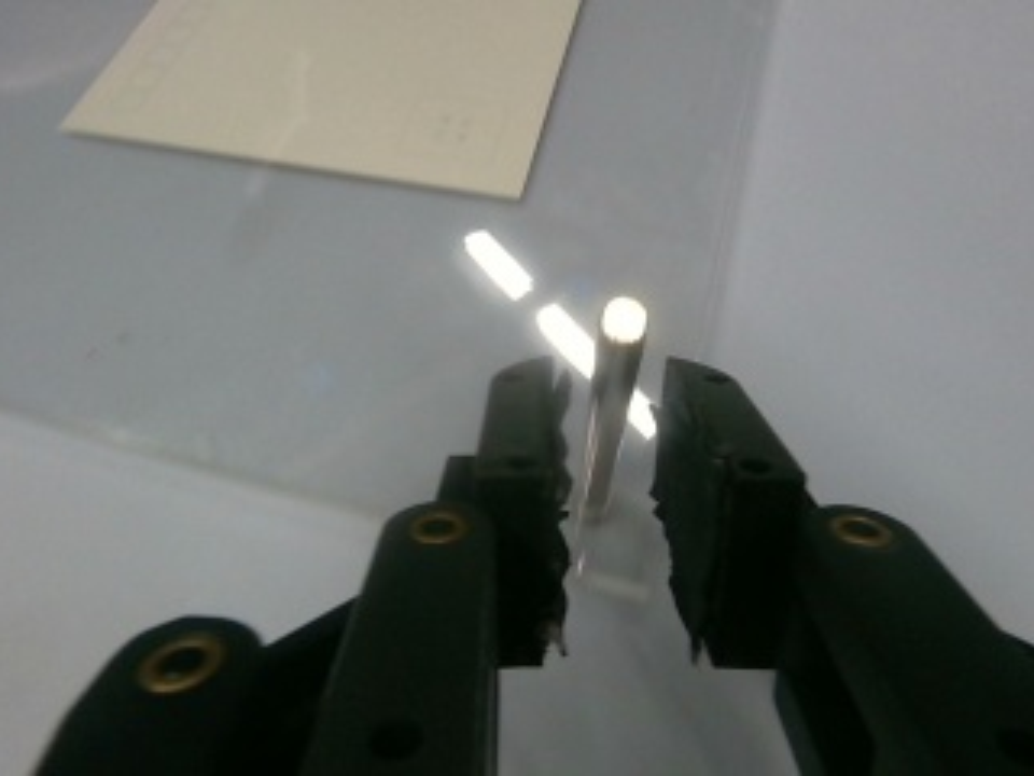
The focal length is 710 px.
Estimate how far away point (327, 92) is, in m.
0.21
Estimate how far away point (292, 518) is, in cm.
15.1
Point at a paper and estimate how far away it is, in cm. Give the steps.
Position in the image: (389, 88)
Endpoints: (85, 98), (547, 98)
Span in pixels = 547 - 85 = 462 px
Physical span ~ 13.9 cm
Depth = focal length * physical span / span in pixels = 710 * 13.9 / 462 = 21.4 cm
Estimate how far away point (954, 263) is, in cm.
17.6
